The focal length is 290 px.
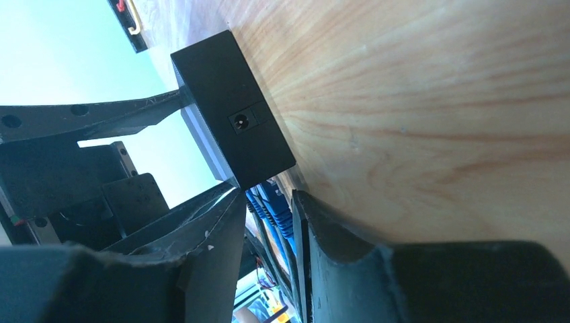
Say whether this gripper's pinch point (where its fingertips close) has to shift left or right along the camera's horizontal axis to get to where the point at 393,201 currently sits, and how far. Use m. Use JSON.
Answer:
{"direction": "right", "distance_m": 0.036}

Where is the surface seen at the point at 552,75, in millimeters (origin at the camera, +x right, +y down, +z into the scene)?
(33, -10, 35)

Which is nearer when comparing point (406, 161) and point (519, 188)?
point (519, 188)

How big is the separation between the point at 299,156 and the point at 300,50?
52 mm

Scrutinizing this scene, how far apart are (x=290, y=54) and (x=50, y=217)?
17.1 cm

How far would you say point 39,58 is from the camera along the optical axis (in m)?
0.671

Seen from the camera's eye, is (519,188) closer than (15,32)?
Yes

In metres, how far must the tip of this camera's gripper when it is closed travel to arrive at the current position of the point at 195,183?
0.702

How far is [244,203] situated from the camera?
0.136 metres

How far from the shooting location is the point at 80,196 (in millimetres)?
179

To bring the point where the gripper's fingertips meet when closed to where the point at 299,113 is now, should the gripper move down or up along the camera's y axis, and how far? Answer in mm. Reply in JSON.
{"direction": "up", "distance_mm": 35}

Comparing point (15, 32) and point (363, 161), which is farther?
point (15, 32)

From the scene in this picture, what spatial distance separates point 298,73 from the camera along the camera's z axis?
90 mm

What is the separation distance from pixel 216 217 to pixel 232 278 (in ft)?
0.095

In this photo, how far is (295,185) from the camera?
0.151 m

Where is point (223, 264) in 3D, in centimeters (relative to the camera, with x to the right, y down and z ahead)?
(-2.0, 3.5, 9.6)

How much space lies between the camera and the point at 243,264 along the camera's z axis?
537 mm

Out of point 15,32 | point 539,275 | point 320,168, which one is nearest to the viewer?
point 539,275

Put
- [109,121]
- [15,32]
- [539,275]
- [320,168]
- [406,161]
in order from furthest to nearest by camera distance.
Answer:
[15,32] > [109,121] > [320,168] > [406,161] > [539,275]

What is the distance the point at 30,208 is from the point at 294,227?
14.3cm

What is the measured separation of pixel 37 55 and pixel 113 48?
161mm

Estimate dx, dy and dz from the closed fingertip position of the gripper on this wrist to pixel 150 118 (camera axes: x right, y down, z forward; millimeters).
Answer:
(-92, -48, 63)

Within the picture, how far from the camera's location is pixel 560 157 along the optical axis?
0.125 feet

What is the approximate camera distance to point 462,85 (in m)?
0.045

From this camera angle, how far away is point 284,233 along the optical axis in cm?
15.1

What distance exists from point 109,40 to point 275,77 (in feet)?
2.596

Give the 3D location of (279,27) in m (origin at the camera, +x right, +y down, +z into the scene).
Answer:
(-0.001, -0.040, 0.087)
